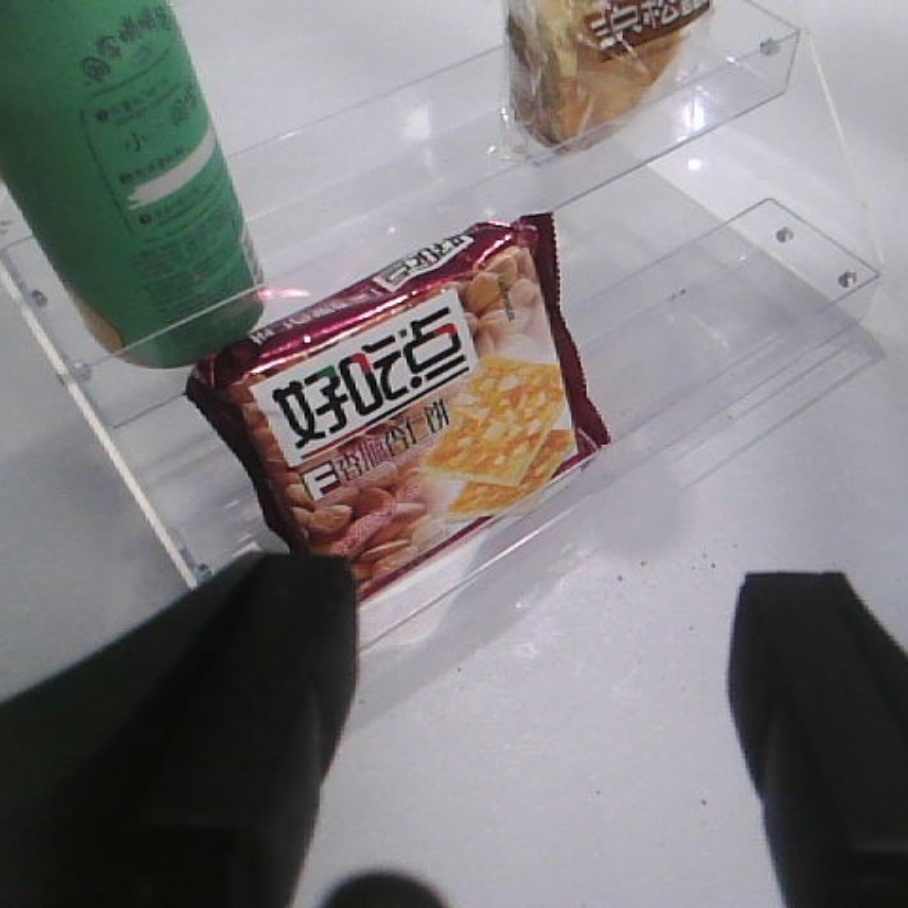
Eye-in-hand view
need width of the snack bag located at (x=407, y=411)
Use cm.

Around 13.4 cm.

